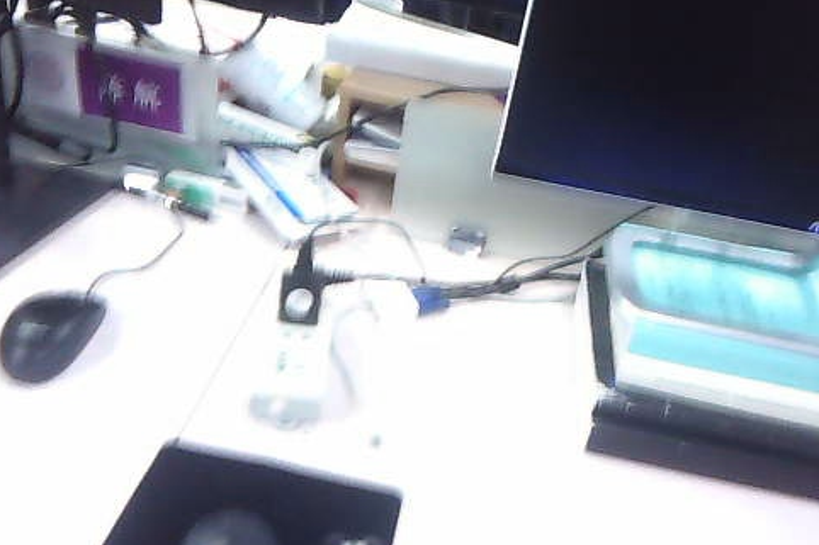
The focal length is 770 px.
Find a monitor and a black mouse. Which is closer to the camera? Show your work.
Monitor: at (739, 33), depth ≈ 54.8 cm
Black mouse: at (48, 330), depth ≈ 60.6 cm
Comparison: 54.8 < 60.6
Closer: monitor
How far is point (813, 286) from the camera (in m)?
0.713
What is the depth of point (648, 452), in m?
0.619
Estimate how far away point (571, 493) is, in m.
0.588
